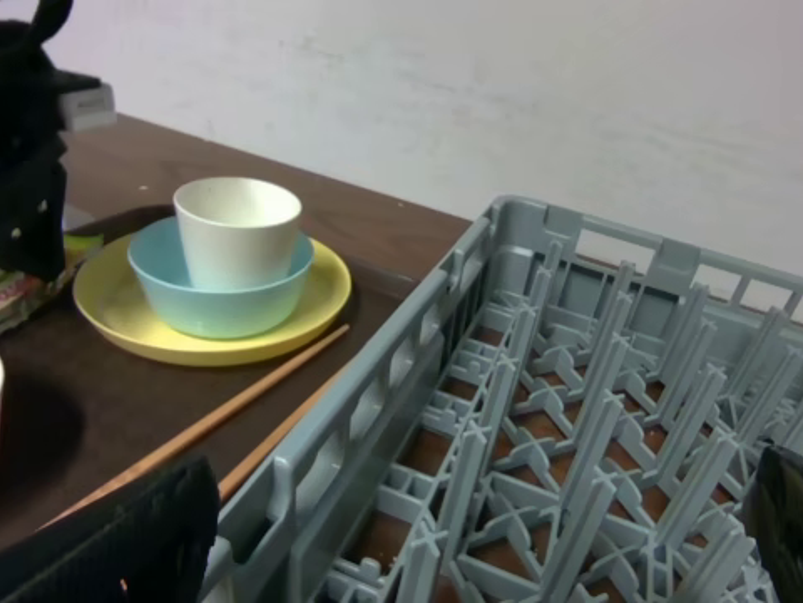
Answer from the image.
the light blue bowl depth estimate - 14 inches
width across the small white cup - 3 inches
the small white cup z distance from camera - 15 inches
